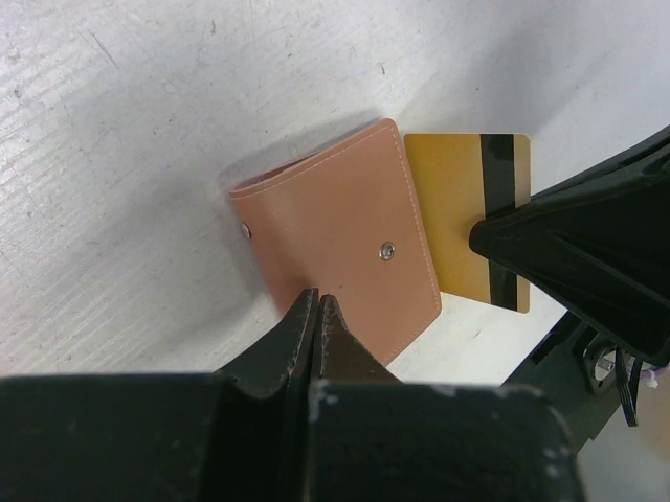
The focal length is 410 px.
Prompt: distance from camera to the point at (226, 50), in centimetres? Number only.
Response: 14.4

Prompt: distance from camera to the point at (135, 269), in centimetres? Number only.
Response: 14.8

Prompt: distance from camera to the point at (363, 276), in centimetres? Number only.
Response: 17.5

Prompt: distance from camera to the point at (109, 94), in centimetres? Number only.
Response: 13.1

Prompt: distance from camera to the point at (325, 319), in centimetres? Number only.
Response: 11.4

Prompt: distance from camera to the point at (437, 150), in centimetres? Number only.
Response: 17.3

